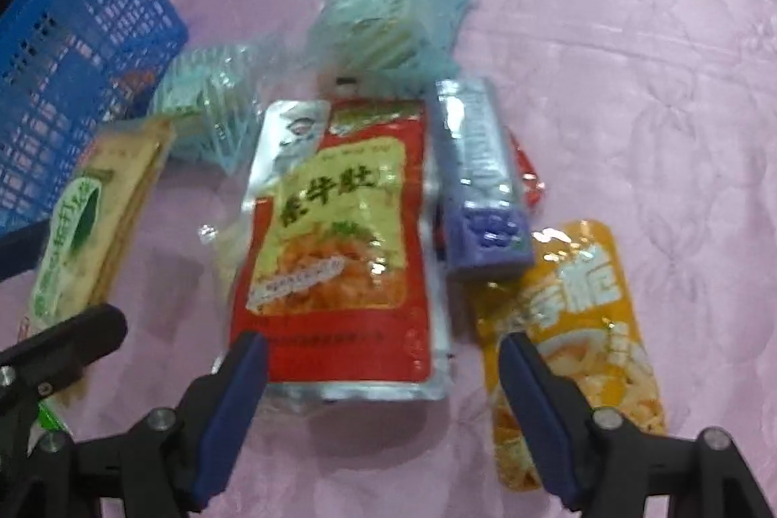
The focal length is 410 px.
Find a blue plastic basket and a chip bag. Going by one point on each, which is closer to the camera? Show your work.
Blue plastic basket: at (77, 54), depth ~ 17.2 cm
Chip bag: at (341, 284), depth ~ 12.5 cm
Depths: 12.5 < 17.2
Closer to the camera: chip bag
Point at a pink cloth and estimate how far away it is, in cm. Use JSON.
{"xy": [699, 90], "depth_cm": 14.4}
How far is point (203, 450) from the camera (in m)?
0.063
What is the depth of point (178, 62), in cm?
20.2
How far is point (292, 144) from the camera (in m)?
0.176
